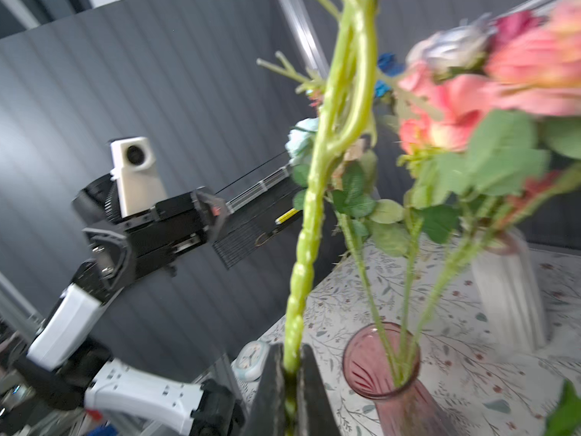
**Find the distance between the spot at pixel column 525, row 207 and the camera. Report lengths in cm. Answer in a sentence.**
The spot at pixel column 525, row 207 has a depth from the camera of 16.1 cm.

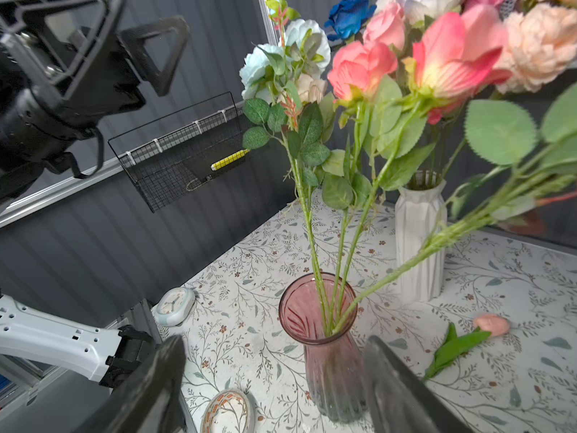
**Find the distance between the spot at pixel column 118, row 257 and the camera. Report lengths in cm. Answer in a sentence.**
The spot at pixel column 118, row 257 has a depth from the camera of 66.2 cm.

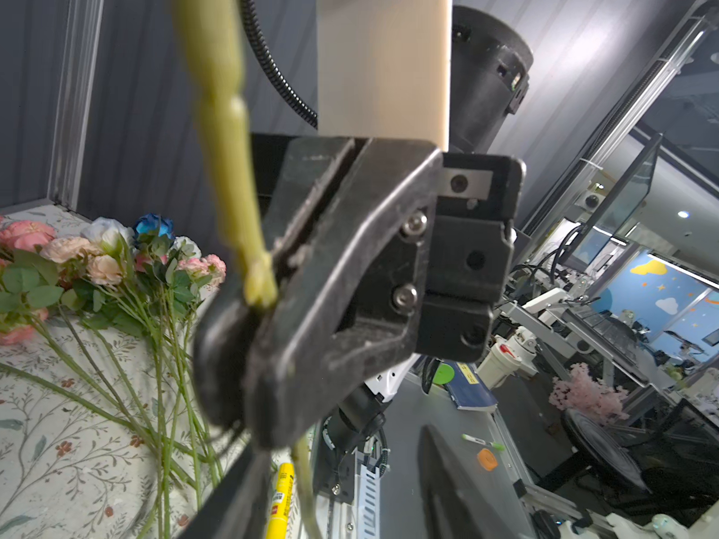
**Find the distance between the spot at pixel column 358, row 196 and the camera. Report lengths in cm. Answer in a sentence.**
The spot at pixel column 358, row 196 has a depth from the camera of 7.3 cm.

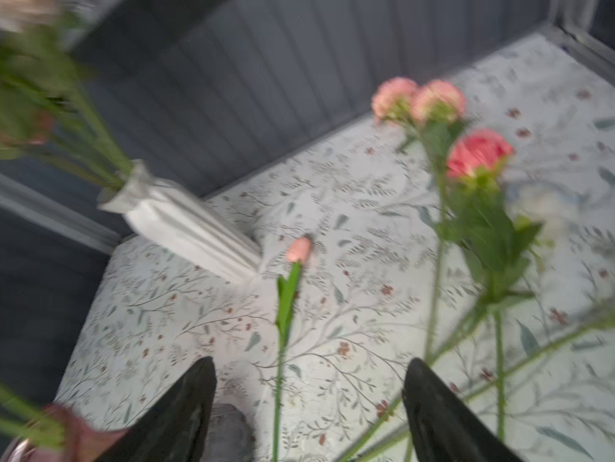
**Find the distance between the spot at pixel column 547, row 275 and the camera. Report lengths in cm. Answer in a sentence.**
The spot at pixel column 547, row 275 has a depth from the camera of 26.9 cm.

